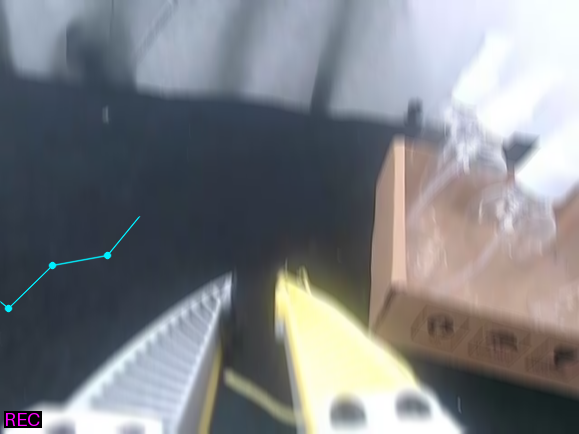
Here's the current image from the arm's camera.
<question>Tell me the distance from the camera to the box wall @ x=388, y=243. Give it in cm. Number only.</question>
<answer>24.4</answer>
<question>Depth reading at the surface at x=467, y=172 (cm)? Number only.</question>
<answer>24.0</answer>
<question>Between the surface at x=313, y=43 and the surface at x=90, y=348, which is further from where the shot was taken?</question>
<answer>surface at x=313, y=43</answer>
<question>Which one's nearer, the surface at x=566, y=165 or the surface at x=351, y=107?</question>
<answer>surface at x=566, y=165</answer>
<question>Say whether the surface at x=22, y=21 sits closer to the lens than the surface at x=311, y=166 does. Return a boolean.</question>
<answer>False</answer>
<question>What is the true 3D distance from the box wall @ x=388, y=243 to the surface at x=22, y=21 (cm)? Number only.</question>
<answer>56.1</answer>
